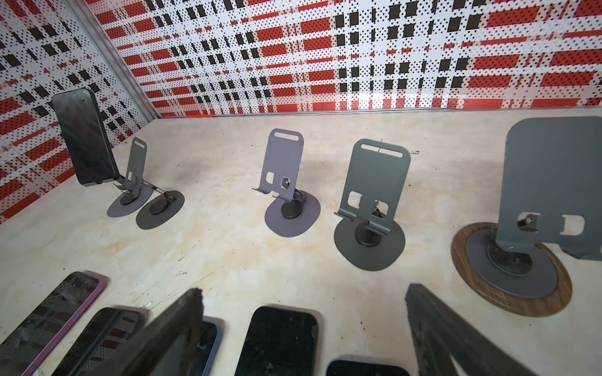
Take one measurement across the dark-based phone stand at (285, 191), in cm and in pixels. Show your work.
Real size ~ 13.8 cm
Endpoints: (270, 132), (296, 235)
Apparent size = sqrt((296 - 270)**2 + (235 - 132)**2) = 106 px
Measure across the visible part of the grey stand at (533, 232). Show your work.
Real size ~ 15.1 cm
Endpoints: (533, 118), (533, 298)
Apparent size = 298 - 118 = 180 px
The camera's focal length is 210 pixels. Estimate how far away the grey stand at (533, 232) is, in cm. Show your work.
Distance from the camera = focal length * real size / apparent size = 210 * 15.1 / 180 = 17.6 cm
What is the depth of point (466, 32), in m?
0.402
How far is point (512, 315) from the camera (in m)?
0.191
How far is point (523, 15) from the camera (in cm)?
36.3
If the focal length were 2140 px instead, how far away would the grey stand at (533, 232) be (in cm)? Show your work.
Distance from the camera = focal length * real size / apparent size = 2140 * 15.1 / 180 = 179.5 cm
